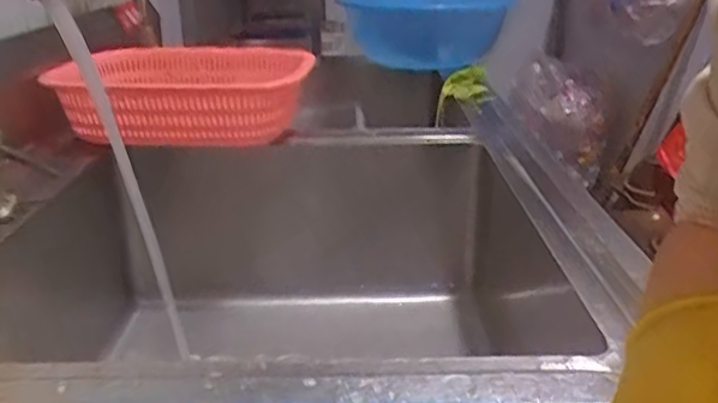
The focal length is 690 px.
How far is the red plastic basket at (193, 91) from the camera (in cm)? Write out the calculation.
Edge pixels: (38, 77), (306, 77)
Real size ≈ 38.2 cm
Size in the image = 306 − 38 = 268 px
Depth = focal length × real size / size in the image = 690 × 38.2 / 268 = 98.4 cm
